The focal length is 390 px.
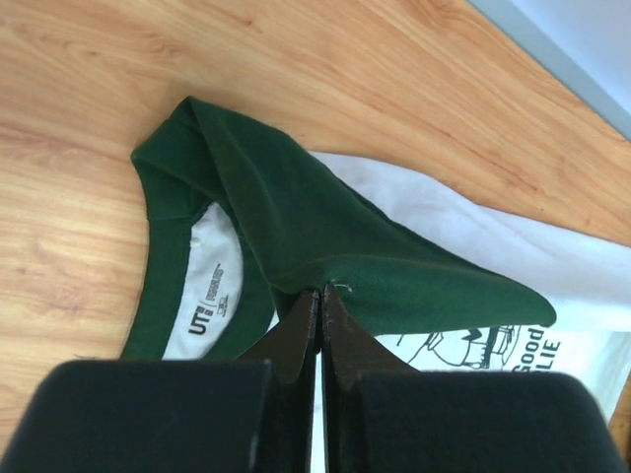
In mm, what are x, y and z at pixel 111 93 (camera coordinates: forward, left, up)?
(200, 111, 77)

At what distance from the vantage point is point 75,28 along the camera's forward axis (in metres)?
0.19

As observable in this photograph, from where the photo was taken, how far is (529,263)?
38.0cm

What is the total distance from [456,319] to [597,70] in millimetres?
323

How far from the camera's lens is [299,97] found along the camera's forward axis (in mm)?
245

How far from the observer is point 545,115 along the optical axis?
1.144ft

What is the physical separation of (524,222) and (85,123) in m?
0.36

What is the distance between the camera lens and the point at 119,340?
23.0 centimetres

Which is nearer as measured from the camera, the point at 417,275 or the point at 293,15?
the point at 417,275

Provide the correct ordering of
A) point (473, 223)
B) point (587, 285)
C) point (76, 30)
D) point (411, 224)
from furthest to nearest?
point (587, 285) > point (473, 223) > point (411, 224) > point (76, 30)

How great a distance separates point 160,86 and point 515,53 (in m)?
0.28

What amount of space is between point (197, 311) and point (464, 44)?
0.905ft

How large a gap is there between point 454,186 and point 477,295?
12.6cm

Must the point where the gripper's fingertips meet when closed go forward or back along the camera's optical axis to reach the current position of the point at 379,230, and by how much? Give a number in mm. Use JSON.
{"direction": "forward", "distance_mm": 68}

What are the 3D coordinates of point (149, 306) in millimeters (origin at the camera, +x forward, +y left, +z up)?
(232, 105, -41)

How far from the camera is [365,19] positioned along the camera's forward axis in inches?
9.94

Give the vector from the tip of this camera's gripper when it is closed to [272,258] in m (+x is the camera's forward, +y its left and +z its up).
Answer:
(0.018, 0.020, 0.012)

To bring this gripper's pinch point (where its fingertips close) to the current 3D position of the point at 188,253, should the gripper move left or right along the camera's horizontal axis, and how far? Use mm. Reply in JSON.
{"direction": "left", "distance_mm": 80}

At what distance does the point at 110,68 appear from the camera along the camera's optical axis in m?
0.20

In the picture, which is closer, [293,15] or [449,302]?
[449,302]

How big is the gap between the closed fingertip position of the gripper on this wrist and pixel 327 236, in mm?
53

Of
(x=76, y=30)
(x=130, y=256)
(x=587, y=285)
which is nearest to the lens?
(x=76, y=30)

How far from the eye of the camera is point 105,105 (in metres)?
0.20

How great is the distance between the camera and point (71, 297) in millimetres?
213

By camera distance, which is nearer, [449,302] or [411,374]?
[411,374]

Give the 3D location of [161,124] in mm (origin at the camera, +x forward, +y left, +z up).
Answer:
(214, 90, 64)

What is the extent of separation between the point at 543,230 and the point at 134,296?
371 millimetres
